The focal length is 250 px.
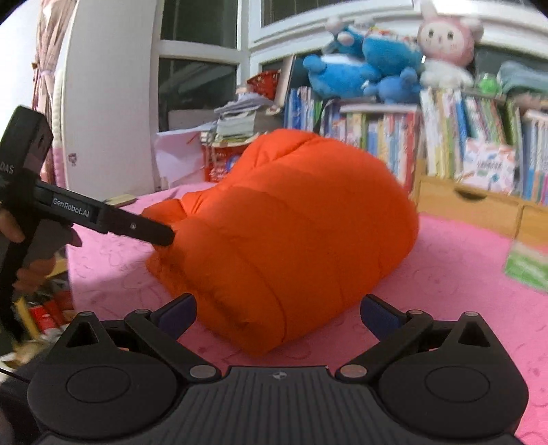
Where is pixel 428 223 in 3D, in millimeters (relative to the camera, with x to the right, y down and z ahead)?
(287, -25, 435)

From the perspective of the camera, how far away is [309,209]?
0.194m

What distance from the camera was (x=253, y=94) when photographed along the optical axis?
626mm

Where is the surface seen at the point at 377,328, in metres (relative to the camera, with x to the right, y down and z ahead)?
(0.045, 0.042, 0.105)

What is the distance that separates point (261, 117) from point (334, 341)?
2.010ft

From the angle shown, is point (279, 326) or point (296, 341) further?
point (296, 341)

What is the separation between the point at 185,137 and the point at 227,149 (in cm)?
17.8

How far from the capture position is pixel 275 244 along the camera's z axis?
171mm

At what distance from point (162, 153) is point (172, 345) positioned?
2.781 ft

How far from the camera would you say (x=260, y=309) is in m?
0.148

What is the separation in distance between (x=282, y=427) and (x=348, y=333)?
0.167 m

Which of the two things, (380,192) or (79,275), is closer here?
(380,192)

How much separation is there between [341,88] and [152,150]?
24.16 inches

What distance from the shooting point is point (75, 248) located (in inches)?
13.65

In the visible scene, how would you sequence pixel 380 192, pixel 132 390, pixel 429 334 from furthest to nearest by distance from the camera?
pixel 380 192, pixel 429 334, pixel 132 390

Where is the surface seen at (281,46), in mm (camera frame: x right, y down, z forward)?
(9, -732, 787)

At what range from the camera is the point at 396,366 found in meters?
0.055

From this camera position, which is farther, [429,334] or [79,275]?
[79,275]

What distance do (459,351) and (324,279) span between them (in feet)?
0.408

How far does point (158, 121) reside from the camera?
0.742 meters

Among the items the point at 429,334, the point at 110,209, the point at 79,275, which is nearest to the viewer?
the point at 429,334

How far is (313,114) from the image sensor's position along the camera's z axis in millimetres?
600

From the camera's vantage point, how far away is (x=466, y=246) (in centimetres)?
33.4
